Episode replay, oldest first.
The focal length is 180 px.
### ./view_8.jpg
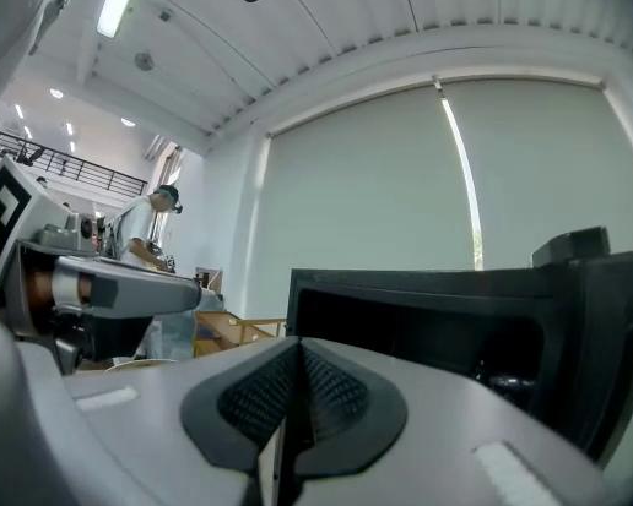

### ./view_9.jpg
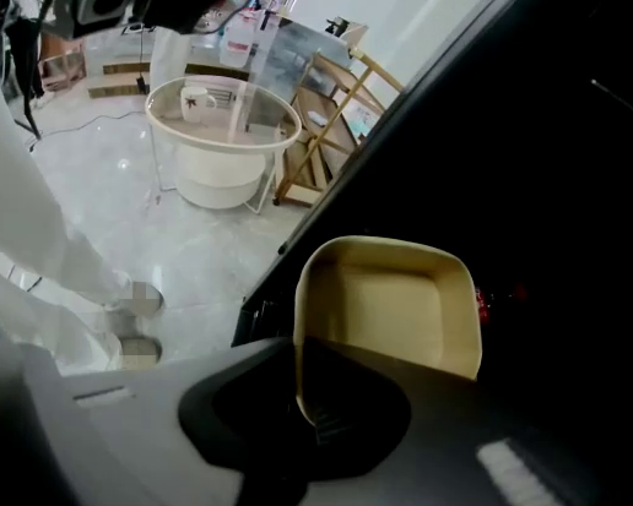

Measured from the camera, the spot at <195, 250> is 2.3 ft away.
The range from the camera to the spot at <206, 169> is 2.2 ft.
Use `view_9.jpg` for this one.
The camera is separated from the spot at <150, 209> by 2.2 ft.
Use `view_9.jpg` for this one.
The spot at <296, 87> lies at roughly 3.3 ft from the camera.
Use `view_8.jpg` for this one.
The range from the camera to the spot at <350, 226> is 4.2 ft.
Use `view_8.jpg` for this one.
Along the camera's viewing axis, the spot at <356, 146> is 4.4 ft out.
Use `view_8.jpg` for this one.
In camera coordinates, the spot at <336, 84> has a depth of 4.2 ft.
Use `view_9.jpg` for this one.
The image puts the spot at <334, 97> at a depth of 3.4 ft.
